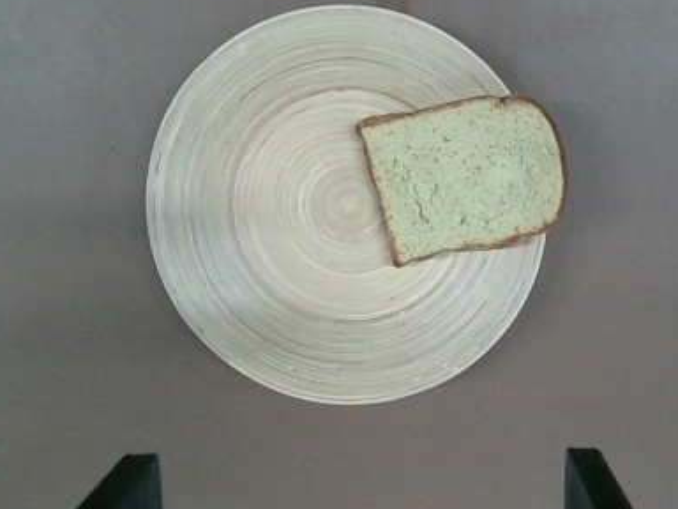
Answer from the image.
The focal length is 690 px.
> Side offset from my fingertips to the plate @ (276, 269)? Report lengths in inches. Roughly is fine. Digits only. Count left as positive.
4
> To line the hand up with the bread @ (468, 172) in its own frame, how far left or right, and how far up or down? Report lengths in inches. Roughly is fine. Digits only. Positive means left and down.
-2, -2
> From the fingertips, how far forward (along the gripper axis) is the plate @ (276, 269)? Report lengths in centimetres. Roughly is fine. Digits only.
38
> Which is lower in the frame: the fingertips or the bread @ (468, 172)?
the fingertips
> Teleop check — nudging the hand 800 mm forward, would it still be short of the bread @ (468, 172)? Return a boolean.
false
